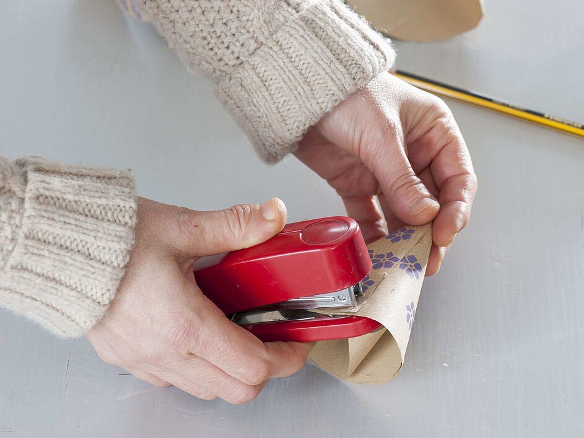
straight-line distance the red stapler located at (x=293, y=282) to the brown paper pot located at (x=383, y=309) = 4.3 centimeters
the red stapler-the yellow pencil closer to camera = the red stapler
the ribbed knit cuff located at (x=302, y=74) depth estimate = 49.7 centimeters
